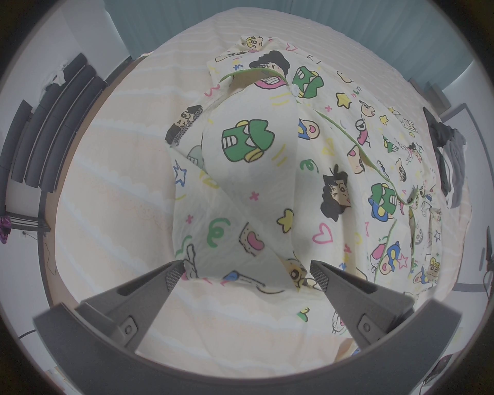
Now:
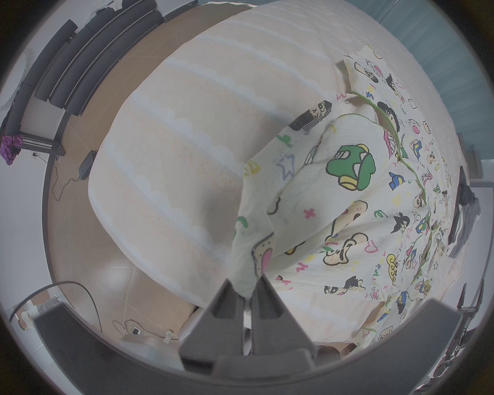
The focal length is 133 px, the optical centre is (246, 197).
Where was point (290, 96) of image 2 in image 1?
[126, 159]
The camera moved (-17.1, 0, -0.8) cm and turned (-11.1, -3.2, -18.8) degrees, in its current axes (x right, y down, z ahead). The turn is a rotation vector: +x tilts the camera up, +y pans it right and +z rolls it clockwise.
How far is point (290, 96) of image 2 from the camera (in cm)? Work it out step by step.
In image 1: (126, 159)
Lens distortion: too large to triangulate
Estimated depth ≈ 13.0 cm
